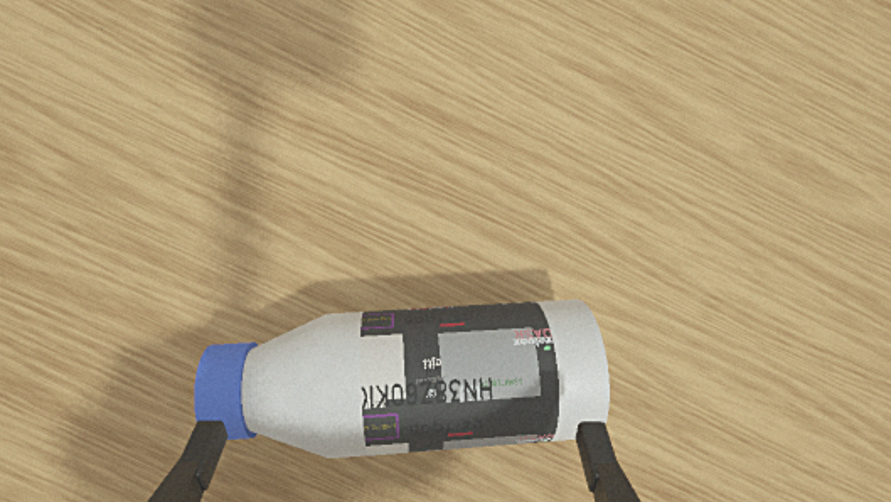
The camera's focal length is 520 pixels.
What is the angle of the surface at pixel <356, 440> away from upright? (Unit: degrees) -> 52 deg.
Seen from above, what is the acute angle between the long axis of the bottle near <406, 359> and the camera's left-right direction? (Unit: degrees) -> 3 deg.
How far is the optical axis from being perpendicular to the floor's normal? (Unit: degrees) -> 84 deg.
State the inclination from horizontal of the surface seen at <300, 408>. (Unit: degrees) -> 23 deg.
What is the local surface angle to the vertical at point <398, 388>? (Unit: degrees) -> 86 deg.
